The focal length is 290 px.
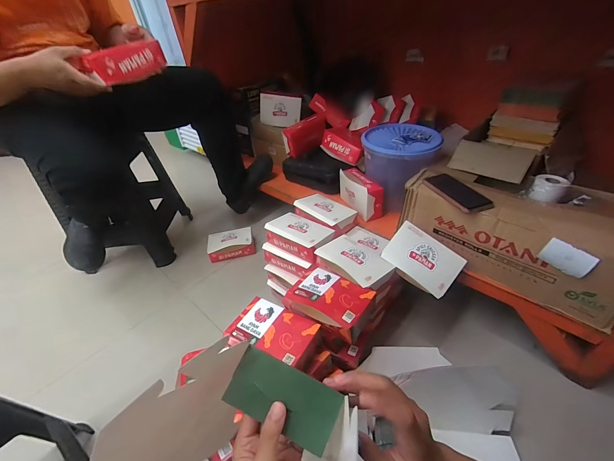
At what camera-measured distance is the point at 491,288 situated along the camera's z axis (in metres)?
0.726

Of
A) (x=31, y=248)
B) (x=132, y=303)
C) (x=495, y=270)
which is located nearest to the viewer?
(x=495, y=270)

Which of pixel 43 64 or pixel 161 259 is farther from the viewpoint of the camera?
pixel 161 259

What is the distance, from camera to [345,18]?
4.325 ft

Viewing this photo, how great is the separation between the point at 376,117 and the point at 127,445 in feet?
3.488

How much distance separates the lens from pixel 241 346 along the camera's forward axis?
0.977 feet

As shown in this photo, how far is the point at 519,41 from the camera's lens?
894 millimetres

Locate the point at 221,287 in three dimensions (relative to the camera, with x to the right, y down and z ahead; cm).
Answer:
(-32.9, 22.0, 111.1)

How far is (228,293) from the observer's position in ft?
3.605

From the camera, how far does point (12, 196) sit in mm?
1790

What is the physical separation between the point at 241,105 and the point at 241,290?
2.722ft

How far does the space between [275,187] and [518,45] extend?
941mm

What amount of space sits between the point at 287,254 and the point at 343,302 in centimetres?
28.3

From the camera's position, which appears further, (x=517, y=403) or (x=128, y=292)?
(x=128, y=292)

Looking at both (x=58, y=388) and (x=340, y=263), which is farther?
(x=58, y=388)

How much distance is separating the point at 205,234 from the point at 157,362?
53.0 cm

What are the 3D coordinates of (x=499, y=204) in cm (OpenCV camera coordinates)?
(45.0, -6.1, 67.6)

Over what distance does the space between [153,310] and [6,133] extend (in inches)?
26.65

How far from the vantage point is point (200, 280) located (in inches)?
44.21

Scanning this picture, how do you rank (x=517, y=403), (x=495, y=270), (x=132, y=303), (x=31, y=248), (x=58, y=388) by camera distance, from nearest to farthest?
(x=517, y=403) → (x=495, y=270) → (x=58, y=388) → (x=132, y=303) → (x=31, y=248)

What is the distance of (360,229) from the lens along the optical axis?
0.904 metres

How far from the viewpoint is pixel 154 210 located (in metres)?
1.083

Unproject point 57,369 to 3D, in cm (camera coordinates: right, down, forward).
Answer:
(-74.5, 41.6, 86.1)
